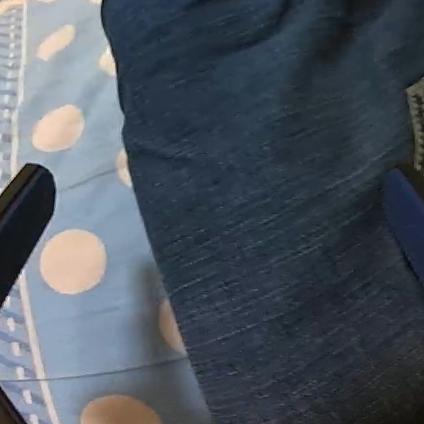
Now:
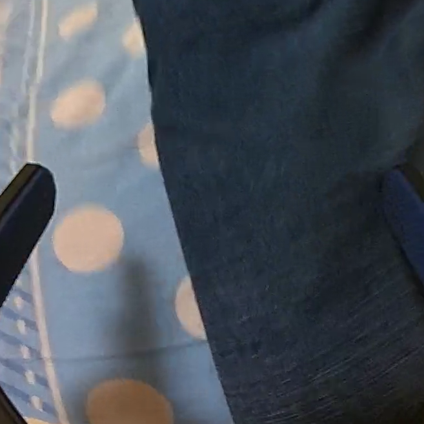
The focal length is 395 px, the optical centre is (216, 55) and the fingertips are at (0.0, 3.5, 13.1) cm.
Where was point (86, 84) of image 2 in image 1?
[65, 107]
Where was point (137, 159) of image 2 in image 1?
[115, 181]
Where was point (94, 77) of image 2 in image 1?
[73, 99]
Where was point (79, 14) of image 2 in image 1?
[56, 35]
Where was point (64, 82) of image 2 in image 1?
[45, 106]
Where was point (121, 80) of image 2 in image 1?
[98, 101]
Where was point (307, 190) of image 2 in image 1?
[278, 209]
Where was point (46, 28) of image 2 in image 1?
[26, 50]
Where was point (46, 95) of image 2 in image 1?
[27, 119]
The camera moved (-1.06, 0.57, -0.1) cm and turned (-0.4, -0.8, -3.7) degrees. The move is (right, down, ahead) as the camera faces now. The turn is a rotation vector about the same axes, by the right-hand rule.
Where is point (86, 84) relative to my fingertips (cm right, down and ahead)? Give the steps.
Same point in image 1: (65, 107)
Lens distortion: too large to triangulate
Depth by eye ≈ 20.6 cm
Right of the camera ≈ -7.1 cm
Down from the camera ≈ 1.6 cm
Offset = (right, down, depth) - fingertips = (-7.1, 1.6, 20.6) - (0.0, 3.5, 13.1) = (-7.1, -1.9, 7.5) cm
Between the fingers? no
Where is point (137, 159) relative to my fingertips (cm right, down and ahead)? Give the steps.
Same point in image 1: (115, 181)
Lens distortion: too large to triangulate
Depth by eye ≈ 16.9 cm
Right of the camera ≈ -3.5 cm
Down from the camera ≈ 4.6 cm
Offset = (right, down, depth) - fingertips = (-3.5, 4.6, 16.9) - (0.0, 3.5, 13.1) = (-3.5, 1.1, 3.8) cm
Between the fingers? no
